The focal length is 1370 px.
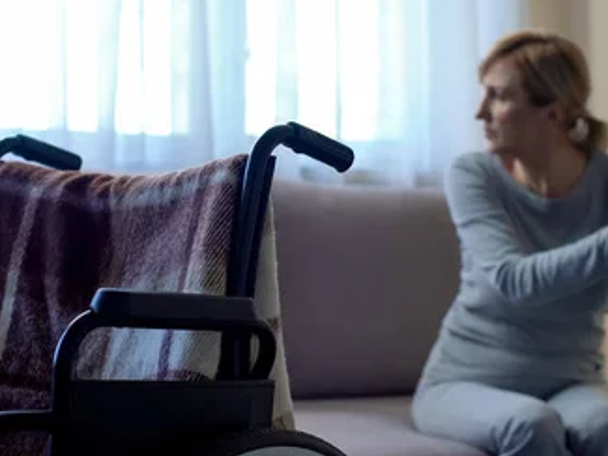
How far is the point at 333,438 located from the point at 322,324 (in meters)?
0.54

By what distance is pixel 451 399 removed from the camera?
7.12 feet

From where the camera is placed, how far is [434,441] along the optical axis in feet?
6.77

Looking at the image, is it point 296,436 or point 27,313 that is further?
point 27,313

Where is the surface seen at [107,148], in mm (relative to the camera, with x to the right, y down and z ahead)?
(-383, -155, 2678)

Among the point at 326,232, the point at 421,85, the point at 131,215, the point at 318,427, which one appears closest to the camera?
the point at 131,215

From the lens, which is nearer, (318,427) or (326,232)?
(318,427)

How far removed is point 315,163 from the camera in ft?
9.62

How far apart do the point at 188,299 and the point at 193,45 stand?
1621 mm

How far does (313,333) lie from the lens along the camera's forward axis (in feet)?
8.36

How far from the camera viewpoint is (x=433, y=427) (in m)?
2.15

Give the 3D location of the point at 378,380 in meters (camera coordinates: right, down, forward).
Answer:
(0.14, 0.30, 2.64)

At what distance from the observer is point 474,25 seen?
3174 mm

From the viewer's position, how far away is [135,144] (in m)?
2.73

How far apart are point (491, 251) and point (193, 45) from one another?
876mm

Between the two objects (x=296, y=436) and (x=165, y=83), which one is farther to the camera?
(x=165, y=83)

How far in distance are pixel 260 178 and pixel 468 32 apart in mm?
1867

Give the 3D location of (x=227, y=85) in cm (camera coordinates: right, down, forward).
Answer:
(-16, -30, 284)

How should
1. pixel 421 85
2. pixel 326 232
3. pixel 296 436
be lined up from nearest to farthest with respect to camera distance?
pixel 296 436
pixel 326 232
pixel 421 85

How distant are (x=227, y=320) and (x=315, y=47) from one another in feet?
5.97

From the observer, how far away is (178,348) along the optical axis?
1367 mm

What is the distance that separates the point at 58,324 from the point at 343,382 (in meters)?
1.07

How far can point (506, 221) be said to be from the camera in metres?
2.26
